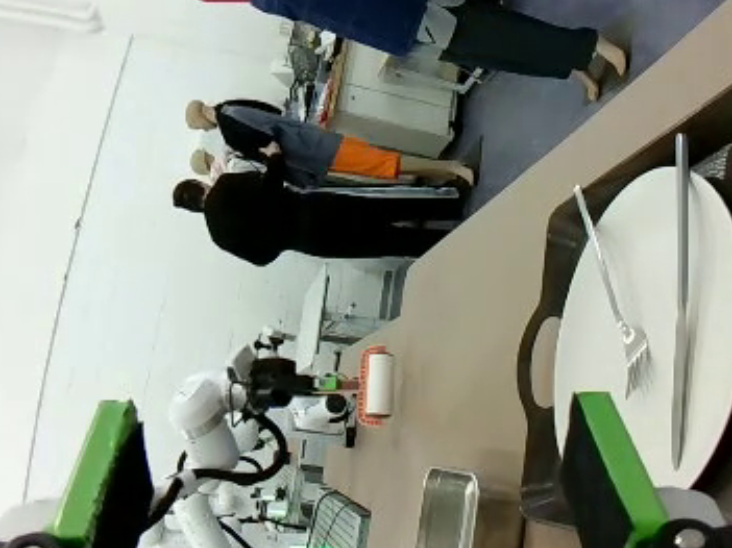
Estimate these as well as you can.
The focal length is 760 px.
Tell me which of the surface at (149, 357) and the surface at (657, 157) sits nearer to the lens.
surface at (657, 157)
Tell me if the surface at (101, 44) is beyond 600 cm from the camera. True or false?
False.
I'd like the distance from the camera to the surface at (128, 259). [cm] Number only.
466
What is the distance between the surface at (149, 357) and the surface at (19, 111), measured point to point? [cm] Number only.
183
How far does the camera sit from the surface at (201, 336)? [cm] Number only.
477
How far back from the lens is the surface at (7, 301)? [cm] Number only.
435
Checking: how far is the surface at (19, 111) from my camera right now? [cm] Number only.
454
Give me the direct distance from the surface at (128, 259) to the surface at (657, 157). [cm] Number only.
447
